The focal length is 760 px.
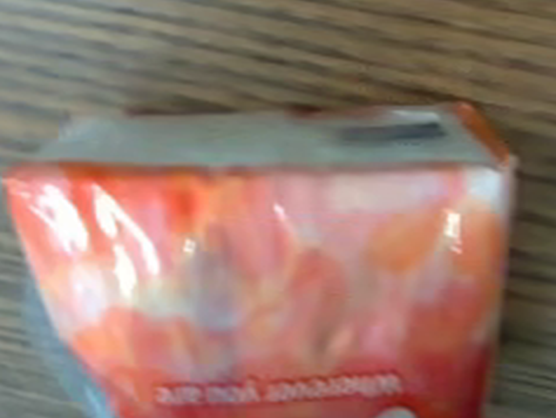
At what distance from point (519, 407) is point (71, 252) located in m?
0.07

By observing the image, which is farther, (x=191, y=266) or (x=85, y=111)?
(x=85, y=111)

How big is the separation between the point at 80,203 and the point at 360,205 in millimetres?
28

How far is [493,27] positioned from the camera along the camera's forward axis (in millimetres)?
93

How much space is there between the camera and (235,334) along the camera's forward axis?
79 mm

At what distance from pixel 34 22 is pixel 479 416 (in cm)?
7.6

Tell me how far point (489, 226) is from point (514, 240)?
1.09 inches

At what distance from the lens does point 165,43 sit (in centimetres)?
10.2

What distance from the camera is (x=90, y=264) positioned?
3.15 inches

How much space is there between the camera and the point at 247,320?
79 mm

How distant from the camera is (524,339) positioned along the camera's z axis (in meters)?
0.11

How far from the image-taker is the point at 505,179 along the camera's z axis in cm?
7.6

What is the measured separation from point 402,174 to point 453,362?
21 millimetres

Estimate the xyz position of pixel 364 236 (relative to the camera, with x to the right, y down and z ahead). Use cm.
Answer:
(0.9, 0.3, 7.6)

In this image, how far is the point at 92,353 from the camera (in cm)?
8.4

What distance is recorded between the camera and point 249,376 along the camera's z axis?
0.263ft

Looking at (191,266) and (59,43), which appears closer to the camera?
(191,266)

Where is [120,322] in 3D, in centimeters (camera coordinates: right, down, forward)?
(-1.6, 1.2, 8.1)

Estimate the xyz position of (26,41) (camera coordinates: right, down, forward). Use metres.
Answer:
(-0.034, -0.023, 0.106)

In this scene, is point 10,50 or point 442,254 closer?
point 442,254

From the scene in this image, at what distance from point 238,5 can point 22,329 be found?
0.201 ft
